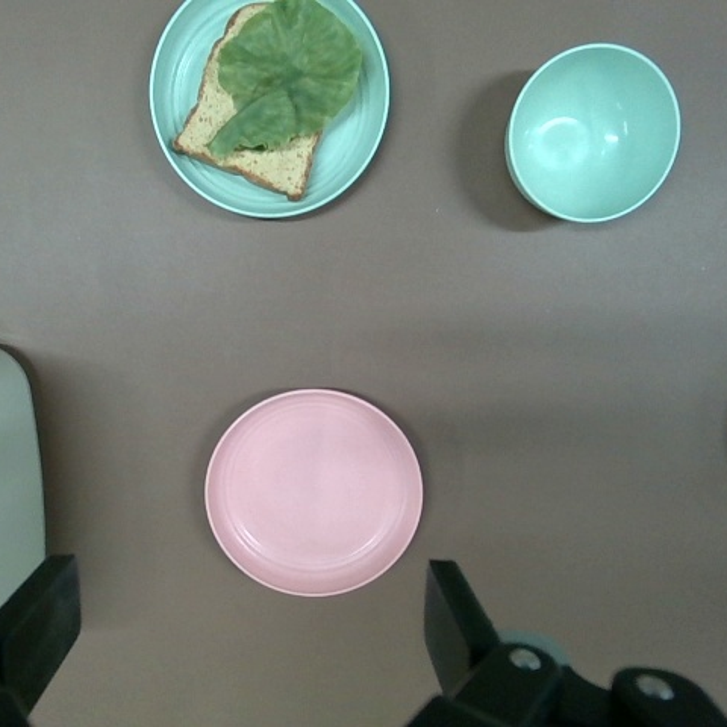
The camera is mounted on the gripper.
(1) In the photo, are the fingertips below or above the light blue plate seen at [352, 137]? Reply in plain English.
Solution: In the photo, the fingertips are below the light blue plate seen at [352, 137].
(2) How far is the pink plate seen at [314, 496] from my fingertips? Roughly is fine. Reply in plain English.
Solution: About 16 inches.
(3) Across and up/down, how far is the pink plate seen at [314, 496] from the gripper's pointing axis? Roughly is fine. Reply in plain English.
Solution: It's 1 inch right and 4 inches down in the gripper's frame.
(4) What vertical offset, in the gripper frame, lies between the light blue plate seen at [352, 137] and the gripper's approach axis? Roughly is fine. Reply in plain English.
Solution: Around 9 inches up, I think.
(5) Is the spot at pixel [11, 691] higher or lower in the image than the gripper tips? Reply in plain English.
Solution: The spot at pixel [11, 691] is lower in the image.
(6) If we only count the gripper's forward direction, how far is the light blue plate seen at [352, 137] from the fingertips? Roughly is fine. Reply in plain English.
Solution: Estimated 14 inches.
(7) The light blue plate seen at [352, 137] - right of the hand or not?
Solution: yes
